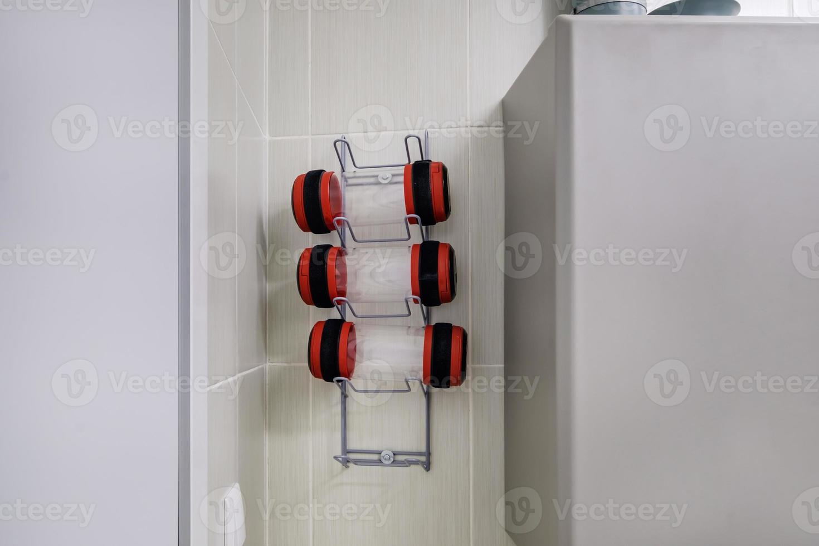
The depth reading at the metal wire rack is 108.5 centimeters.
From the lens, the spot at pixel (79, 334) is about 58.6 centimeters away.
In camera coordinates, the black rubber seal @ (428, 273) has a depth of 100.1 centimeters.
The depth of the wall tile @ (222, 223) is 86.1 centimeters.
